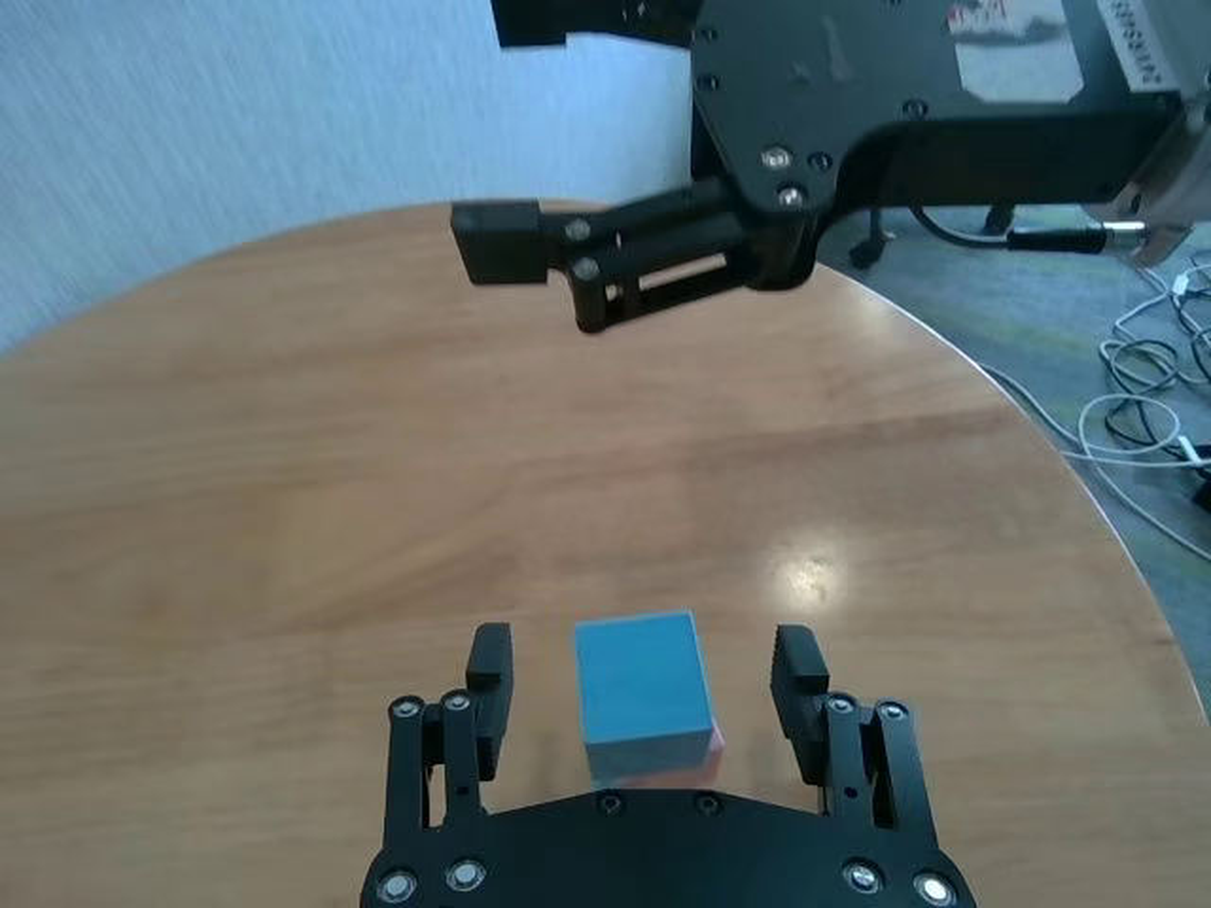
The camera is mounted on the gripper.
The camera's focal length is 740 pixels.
Find the true width of the top blue block seen at (640, 670).
approximately 2.9 cm
What distance separates the top blue block seen at (640, 670) from the camera?
approximately 17.5 cm
